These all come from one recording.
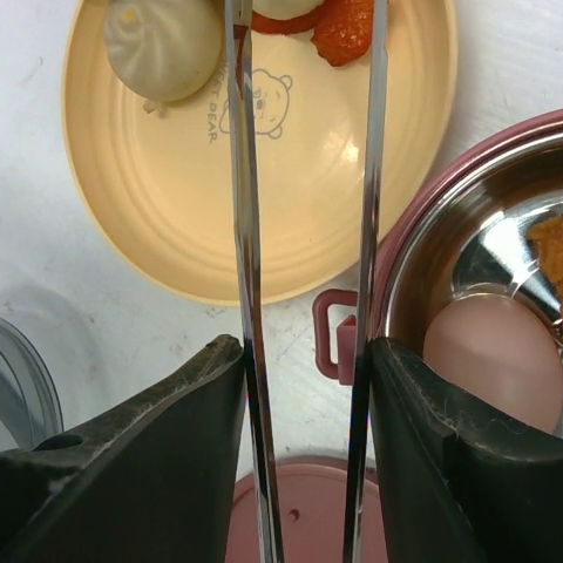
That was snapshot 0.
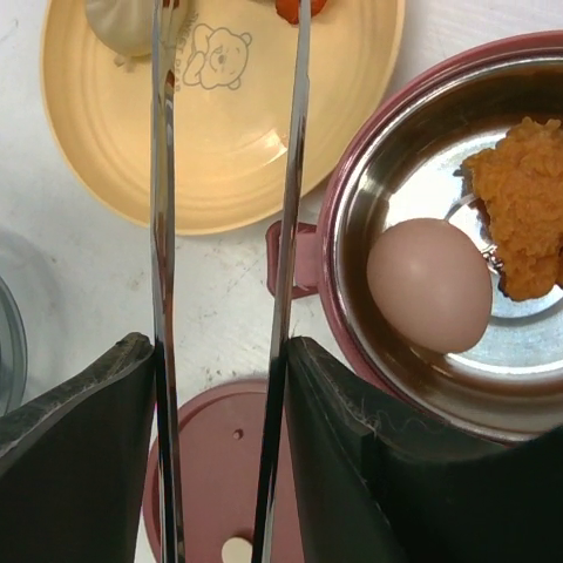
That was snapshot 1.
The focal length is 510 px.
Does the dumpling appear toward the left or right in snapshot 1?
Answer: Left.
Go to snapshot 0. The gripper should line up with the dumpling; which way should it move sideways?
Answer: Left.
